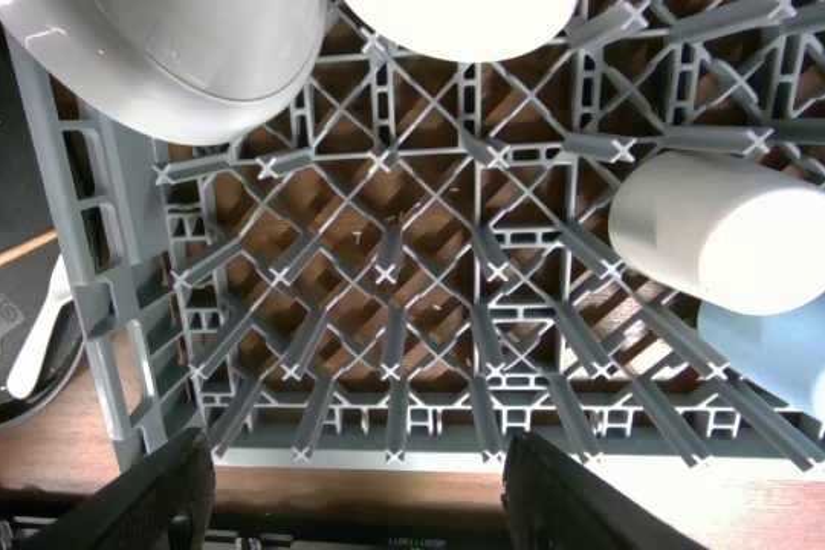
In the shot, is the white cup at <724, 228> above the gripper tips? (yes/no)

yes

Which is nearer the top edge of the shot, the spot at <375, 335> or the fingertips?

the spot at <375, 335>

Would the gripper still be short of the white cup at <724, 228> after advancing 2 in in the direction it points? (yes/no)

yes

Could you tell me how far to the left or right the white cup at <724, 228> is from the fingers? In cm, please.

right: 14.1 cm

